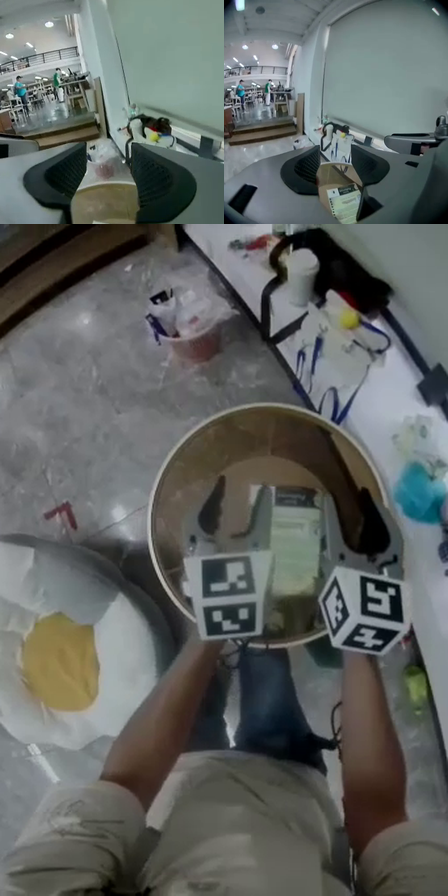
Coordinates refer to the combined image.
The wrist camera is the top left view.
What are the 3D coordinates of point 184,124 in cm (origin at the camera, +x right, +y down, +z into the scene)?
(40.3, 8.1, 55.2)

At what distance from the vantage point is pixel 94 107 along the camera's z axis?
8.026ft

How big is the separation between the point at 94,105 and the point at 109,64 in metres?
1.43

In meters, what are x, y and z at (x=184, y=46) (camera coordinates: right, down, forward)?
(0.332, -0.276, 0.374)

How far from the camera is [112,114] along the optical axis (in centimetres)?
127.2

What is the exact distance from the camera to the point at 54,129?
6.636 feet

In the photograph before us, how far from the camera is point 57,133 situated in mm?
1997

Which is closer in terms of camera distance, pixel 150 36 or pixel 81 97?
pixel 150 36

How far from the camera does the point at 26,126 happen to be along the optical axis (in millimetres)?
2270

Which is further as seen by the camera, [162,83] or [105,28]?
[105,28]

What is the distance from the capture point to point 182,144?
0.67 metres

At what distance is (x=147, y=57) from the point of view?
2.181 ft

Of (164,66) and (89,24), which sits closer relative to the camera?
(164,66)

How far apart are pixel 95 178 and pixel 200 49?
130.7 cm

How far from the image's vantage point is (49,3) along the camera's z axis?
4.504 feet

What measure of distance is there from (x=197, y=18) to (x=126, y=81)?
0.91 metres

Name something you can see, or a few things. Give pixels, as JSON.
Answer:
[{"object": "seat", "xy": [103, 203]}]

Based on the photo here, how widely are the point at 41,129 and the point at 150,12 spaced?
8.411ft
